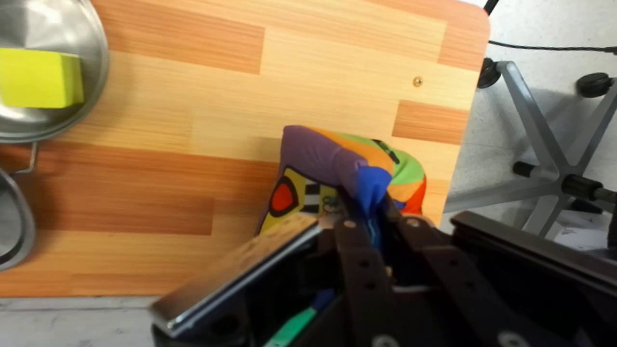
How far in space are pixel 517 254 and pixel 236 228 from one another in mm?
205

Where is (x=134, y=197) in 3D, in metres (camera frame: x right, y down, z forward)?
(-0.122, 0.017, 0.249)

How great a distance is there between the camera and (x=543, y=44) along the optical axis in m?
1.027

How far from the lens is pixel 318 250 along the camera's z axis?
0.118 meters

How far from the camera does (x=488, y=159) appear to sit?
1.086 meters

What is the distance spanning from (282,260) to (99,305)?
217 millimetres

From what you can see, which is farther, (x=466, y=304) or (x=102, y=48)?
(x=102, y=48)

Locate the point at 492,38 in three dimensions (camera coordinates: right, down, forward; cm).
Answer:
(51.3, -37.6, 98.1)

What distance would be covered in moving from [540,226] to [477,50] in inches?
40.56

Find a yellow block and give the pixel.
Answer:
(39, 77)

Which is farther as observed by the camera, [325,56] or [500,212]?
[500,212]

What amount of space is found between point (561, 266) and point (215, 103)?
21.2cm

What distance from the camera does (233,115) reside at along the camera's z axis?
0.250 m

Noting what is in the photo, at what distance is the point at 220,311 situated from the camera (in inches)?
3.42

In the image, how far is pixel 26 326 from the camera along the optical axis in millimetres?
229

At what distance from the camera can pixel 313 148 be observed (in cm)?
17.6

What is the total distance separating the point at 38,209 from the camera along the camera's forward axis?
0.236 meters

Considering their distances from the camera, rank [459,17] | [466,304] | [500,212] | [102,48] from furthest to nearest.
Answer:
[500,212] > [459,17] > [102,48] > [466,304]
